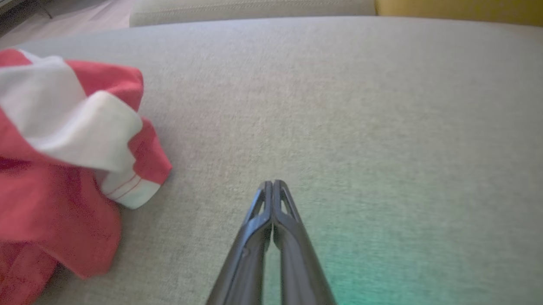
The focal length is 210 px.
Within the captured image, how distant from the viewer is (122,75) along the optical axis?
5.35 inches

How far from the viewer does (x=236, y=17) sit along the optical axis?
0.458m

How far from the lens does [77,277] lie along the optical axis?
112 millimetres

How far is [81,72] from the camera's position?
11.8 centimetres

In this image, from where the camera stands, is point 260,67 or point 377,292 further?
point 260,67

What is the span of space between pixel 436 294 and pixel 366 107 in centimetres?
12.3

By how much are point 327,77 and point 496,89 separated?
13.7cm

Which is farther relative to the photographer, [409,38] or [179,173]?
[409,38]

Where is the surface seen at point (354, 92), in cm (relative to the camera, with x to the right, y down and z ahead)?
(6.6, -4.7, 17.3)

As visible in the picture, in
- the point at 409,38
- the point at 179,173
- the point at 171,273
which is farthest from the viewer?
the point at 409,38

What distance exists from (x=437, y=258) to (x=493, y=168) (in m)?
0.074

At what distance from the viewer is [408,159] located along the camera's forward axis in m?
0.134

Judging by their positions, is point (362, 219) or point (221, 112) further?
point (221, 112)

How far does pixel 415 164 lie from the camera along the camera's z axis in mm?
131

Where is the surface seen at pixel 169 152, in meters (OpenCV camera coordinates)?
(-0.073, 0.000, 0.153)

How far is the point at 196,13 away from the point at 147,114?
390mm

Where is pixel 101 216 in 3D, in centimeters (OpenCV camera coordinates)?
(-9.0, 3.4, 10.8)

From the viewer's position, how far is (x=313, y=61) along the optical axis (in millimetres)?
205

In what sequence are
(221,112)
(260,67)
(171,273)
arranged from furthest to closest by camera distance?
1. (260,67)
2. (221,112)
3. (171,273)

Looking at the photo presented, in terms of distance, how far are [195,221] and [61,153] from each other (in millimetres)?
70

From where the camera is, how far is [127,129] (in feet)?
0.356

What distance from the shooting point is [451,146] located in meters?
0.138

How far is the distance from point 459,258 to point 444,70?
162 mm
